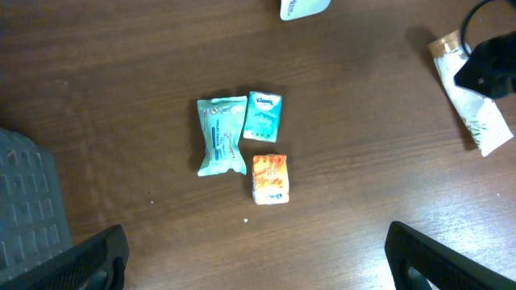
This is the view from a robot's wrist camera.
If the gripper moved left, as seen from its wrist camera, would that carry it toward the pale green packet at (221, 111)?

Yes

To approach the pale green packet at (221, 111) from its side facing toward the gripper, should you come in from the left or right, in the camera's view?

Right

